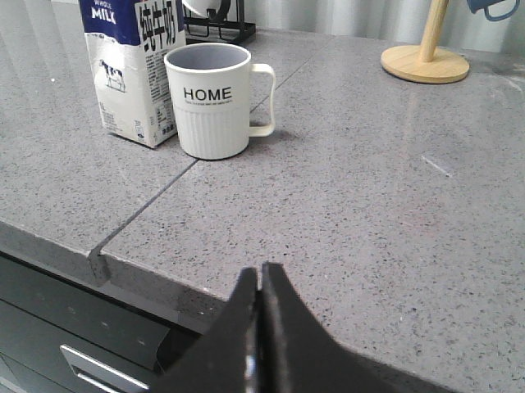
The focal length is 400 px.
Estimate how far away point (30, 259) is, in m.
0.395
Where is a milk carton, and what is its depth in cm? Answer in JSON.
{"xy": [130, 33], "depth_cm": 35.9}
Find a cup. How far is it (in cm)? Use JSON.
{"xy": [208, 74], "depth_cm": 35.6}
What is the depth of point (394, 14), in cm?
73.5
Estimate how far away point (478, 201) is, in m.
0.358
